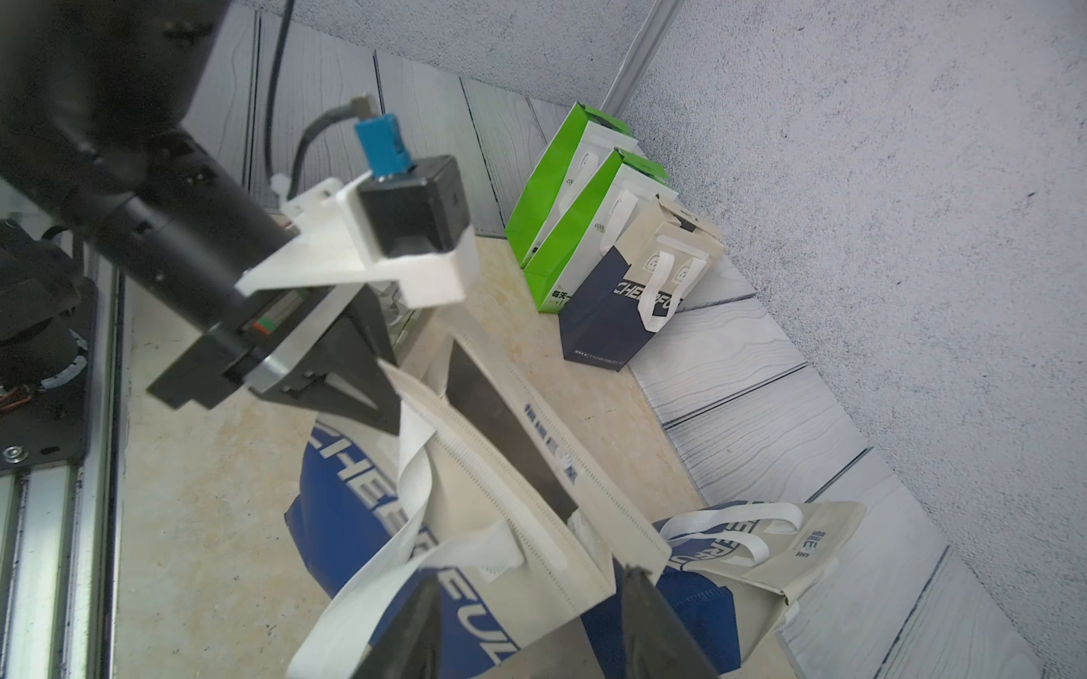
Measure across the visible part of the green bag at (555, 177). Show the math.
True size ≈ 26.1 cm
Opposite edges: (506, 226), (616, 119)
Size in the image = √((616 - 506)² + (226 - 119)²) = 153 px
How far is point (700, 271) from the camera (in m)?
0.535
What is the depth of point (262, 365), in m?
0.159
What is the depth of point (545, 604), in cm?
18.4
